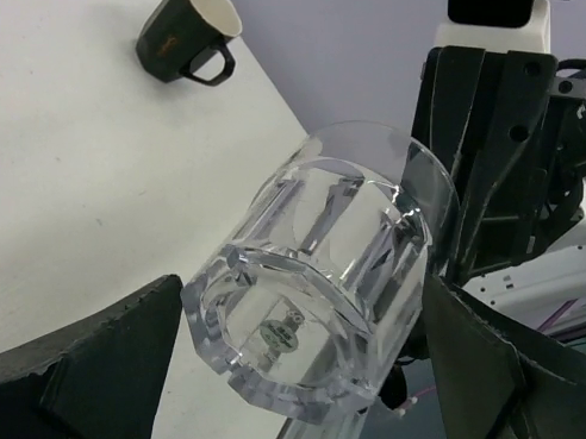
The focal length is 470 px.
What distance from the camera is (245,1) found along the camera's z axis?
82.2 centimetres

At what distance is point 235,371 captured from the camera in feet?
0.461

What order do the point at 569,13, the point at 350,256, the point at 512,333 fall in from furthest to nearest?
the point at 569,13 → the point at 350,256 → the point at 512,333

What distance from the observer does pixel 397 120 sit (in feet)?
2.610

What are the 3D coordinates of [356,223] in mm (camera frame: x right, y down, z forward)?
(20, 1, 145)

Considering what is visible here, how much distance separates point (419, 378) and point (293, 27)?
0.611 metres

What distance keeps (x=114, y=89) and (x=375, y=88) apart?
1.443 feet

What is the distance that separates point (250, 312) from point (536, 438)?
83mm

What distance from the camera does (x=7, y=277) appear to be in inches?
13.65

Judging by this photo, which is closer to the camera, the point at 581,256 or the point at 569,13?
the point at 581,256

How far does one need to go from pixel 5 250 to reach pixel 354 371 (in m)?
0.321

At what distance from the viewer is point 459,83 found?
0.214 m

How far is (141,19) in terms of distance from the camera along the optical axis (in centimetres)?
60.9

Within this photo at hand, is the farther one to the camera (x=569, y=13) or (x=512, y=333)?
(x=569, y=13)

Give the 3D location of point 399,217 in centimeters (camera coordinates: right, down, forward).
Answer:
(3.6, -0.1, 15.4)

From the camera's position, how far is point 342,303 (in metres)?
0.126

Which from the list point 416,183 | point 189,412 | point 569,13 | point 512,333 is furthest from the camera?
point 569,13

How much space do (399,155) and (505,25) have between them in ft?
0.384

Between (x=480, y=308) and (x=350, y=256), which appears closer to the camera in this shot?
(x=480, y=308)

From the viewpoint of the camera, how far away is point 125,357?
11.1cm

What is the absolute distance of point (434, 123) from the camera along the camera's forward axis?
21.3 cm

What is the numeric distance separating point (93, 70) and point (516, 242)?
1.506 feet

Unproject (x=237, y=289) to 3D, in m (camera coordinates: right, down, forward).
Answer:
(-0.016, 0.020, 0.135)
